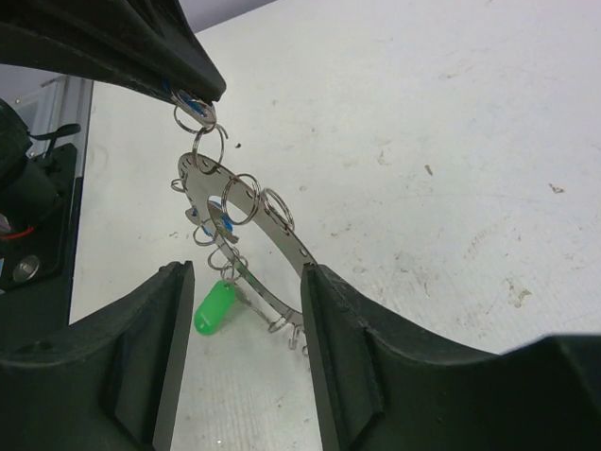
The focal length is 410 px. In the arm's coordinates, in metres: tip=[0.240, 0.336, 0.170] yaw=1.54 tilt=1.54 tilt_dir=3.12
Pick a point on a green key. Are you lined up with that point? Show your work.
Green key: at (216, 303)
Spot straight below the gripper: (317, 396)
Offset right in the image ≈ -0.066 m
Offset up in the image ≈ 0.067 m
Image right, in the arm's axes = (cos(yaw), sin(yaw)) = (cos(1.54), sin(1.54)) = (0.031, 1.000)
Image up, in the arm's axes = (-sin(yaw), cos(yaw)) = (-1.000, 0.031)
Move = offset right · image right + offset up · image up = -0.066 · (0.031, 1.000) + 0.067 · (-1.000, 0.031) = (-0.069, -0.064) m
Goal = tip + move = (0.240, 0.336) + (-0.069, -0.064) = (0.171, 0.272) m
Distance to move = √((-0.069)² + (-0.064)²) = 0.094 m
Lined up (within 0.02 m)? 0.094 ≥ 0.02, so no
